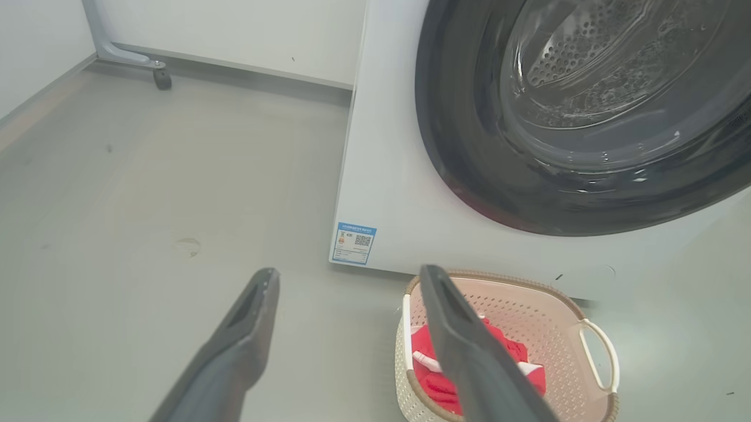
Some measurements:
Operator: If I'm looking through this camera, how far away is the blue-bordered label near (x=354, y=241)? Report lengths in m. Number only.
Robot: 0.645
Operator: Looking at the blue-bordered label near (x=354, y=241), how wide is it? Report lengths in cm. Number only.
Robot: 6.5
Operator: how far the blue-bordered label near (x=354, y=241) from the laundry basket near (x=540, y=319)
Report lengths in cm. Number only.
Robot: 35.3
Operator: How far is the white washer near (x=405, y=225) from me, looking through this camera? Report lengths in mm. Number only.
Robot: 603
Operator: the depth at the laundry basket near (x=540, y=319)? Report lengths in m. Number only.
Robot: 0.611
